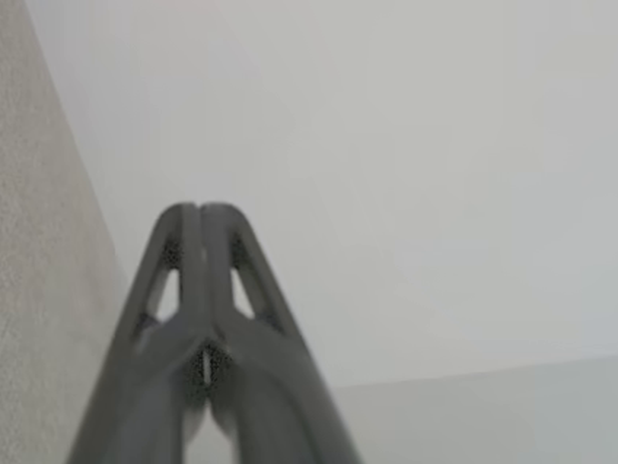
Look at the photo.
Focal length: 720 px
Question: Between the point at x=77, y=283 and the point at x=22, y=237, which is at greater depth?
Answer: point at x=77, y=283

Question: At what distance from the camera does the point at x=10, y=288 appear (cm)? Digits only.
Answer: 31.1

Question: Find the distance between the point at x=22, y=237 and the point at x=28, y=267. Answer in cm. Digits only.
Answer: 1.5

